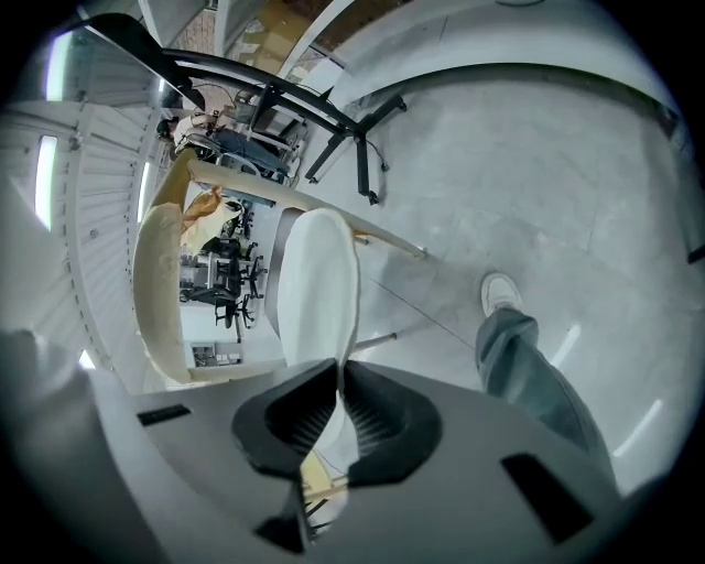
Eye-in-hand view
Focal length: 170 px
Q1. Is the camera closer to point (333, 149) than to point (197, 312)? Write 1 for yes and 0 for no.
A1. 1

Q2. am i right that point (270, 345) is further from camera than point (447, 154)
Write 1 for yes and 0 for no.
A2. 1

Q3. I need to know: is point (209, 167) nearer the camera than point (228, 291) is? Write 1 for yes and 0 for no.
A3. 1

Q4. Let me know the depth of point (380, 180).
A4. ~0.721 m

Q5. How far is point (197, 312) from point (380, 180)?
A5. ~5.146 m

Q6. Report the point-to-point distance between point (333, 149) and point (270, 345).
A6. ~2.318 m

